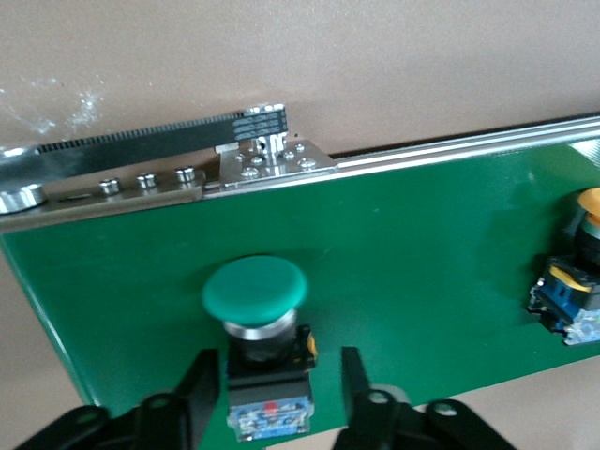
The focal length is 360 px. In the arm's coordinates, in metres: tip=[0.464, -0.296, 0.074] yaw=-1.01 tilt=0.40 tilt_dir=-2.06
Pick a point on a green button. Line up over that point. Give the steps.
Green button: pixel (258, 320)
Spot straight below the gripper: (280, 366)
Offset right in the image ≈ -0.009 m
Offset up in the image ≈ 0.037 m
Image right, in the arm's axes = (cos(yaw), sin(yaw)) = (cos(-1.01), sin(-1.01)) = (0.532, -0.847)
Image up, in the arm's axes = (-sin(yaw), cos(yaw)) = (0.847, 0.532)
Move = offset right × image right + offset up × image up = -0.009 × (0.532, -0.847) + 0.037 × (0.847, 0.532) = (0.027, 0.027) m
Goal = tip + move = (0.464, -0.296) + (0.027, 0.027) = (0.491, -0.269) m
Distance to move = √(0.027² + 0.027²) = 0.038 m
Lined up before the move (within 0.02 m)? 0.038 ≥ 0.02, so no
